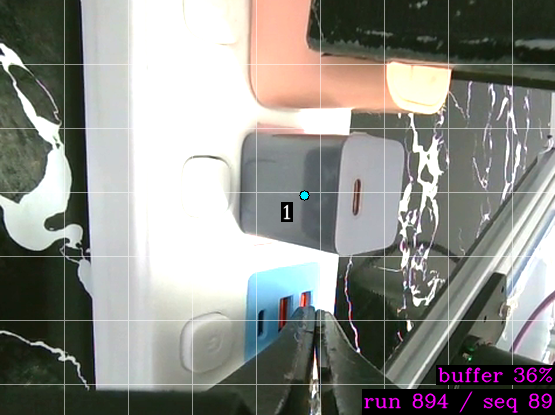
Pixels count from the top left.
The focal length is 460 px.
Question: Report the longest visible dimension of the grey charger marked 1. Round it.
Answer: approx. 4 cm

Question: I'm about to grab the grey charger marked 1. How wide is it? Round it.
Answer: approx. 3 cm

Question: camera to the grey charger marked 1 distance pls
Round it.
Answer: approx. 11 cm

